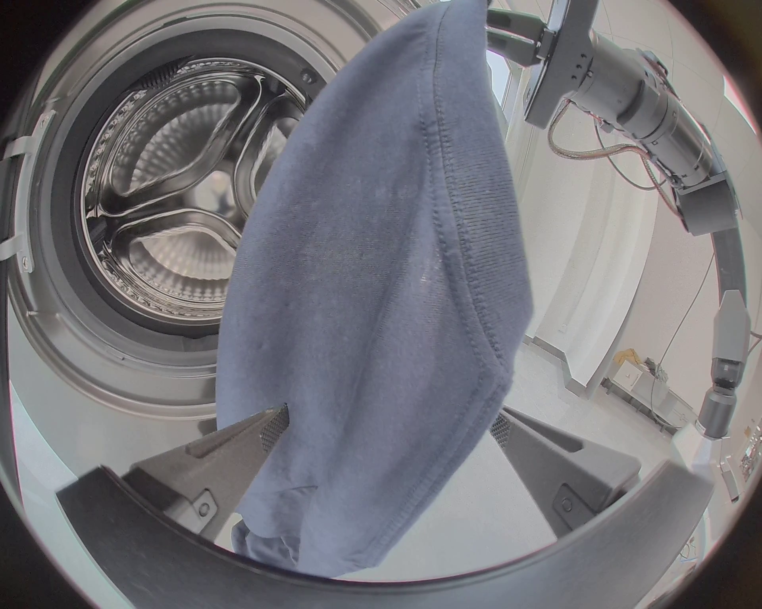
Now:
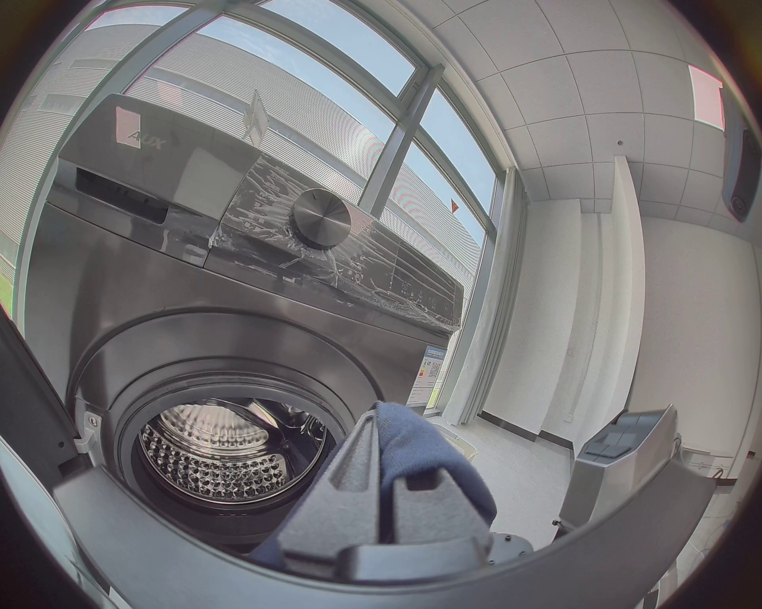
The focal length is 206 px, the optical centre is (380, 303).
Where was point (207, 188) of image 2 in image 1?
out of view
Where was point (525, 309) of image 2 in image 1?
[531, 210]
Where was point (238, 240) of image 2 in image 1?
out of view
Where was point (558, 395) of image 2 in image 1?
[555, 302]
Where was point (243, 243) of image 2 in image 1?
out of view
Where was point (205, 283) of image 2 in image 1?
out of view
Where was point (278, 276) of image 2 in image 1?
out of view
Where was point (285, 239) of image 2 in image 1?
out of view
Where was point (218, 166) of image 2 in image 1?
out of view
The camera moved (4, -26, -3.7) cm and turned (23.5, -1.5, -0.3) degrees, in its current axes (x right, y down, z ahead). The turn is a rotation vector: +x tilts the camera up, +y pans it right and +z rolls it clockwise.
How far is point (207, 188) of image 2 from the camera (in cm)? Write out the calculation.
In image 1: out of view, so can't triangulate
Estimated depth ≈ 12.2 cm
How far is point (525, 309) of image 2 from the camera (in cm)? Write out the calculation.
In image 1: (531, 210)
Lens distortion: too large to triangulate
Estimated depth ≈ 201.1 cm
